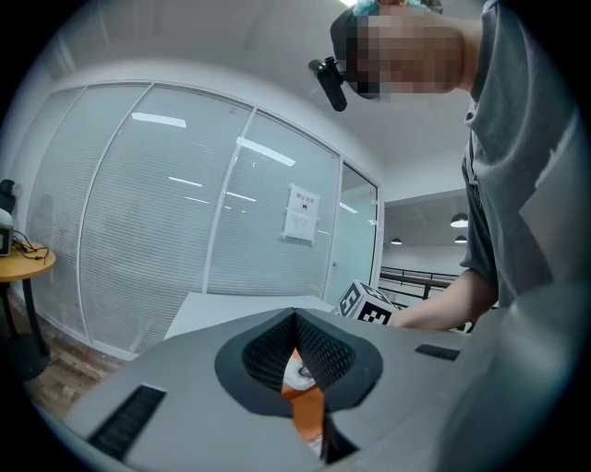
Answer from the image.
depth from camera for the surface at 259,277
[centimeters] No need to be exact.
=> 105 cm
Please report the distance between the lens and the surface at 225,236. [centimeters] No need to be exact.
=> 94 cm
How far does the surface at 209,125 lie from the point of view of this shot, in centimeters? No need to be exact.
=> 85 cm
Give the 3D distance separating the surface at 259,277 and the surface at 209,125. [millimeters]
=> 1305 mm
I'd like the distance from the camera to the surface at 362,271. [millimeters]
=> 1796 mm
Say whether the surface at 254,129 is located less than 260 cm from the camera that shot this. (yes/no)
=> Yes
